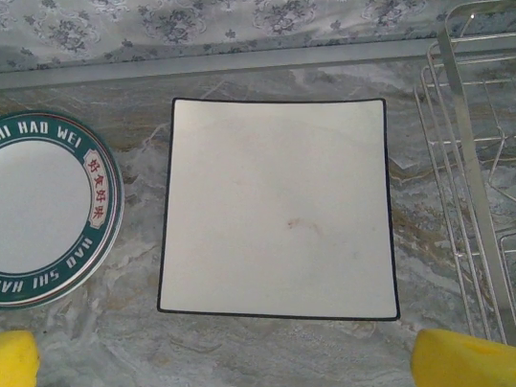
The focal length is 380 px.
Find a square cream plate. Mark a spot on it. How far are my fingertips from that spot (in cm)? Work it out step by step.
Where the fingertips would meet: at (223, 351), depth ≈ 9.3 cm
Square cream plate: at (278, 226), depth ≈ 37.2 cm
Ahead = object depth − fingertip depth = 37.2 − 9.3 = 27.9 cm
Right of the fingertips ≈ 5.8 cm
Down from the fingertips ≈ -1.9 cm
Distance = √(ahead² + right² + down²) = √(27.9² + 5.8² + (-1.9)²) = 28.6 cm
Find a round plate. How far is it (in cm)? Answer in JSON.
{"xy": [23, 207], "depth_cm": 36.2}
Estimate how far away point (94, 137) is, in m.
0.370
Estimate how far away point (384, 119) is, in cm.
37.9
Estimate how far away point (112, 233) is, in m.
0.347
